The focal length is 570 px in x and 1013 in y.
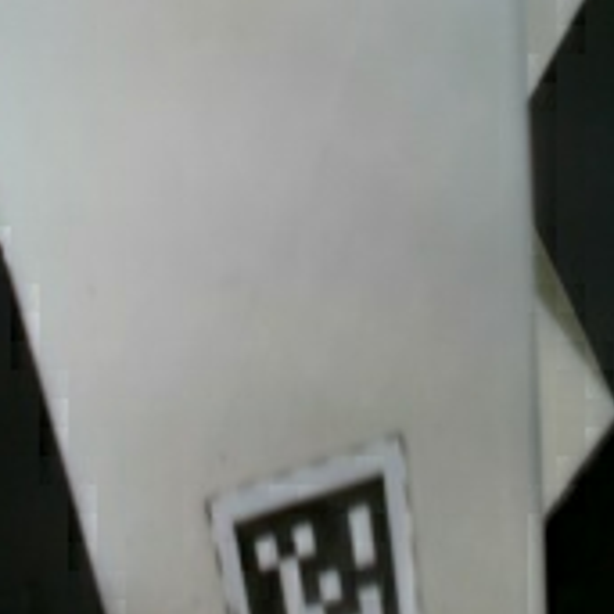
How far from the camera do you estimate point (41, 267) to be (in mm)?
64

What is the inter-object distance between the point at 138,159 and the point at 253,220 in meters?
0.013

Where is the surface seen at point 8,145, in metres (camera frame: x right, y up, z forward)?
(-0.032, 0.010, 0.062)

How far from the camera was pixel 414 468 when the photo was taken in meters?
0.071

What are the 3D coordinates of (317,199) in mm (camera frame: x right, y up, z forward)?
(1, 7, 63)

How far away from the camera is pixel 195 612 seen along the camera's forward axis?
7.5 cm

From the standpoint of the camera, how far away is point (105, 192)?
63mm

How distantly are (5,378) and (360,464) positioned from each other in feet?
0.790

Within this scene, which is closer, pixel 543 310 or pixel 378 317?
pixel 378 317

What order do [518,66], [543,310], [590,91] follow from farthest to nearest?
1. [590,91]
2. [543,310]
3. [518,66]

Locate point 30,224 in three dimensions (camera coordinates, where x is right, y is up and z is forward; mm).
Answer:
(-31, 5, 63)

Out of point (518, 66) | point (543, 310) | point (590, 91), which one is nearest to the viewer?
point (518, 66)

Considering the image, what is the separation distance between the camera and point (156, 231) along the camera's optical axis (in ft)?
0.208

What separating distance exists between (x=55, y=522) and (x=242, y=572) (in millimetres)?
250

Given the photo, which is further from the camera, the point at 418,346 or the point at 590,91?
the point at 590,91

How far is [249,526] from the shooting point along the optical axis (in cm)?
7.2

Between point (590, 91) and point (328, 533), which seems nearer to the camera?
point (328, 533)

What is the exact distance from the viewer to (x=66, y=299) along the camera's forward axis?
6.5 cm

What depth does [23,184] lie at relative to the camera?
0.205 ft

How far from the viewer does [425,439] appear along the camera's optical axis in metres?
0.070

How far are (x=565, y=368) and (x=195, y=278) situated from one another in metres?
0.084

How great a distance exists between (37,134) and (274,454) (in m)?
0.034
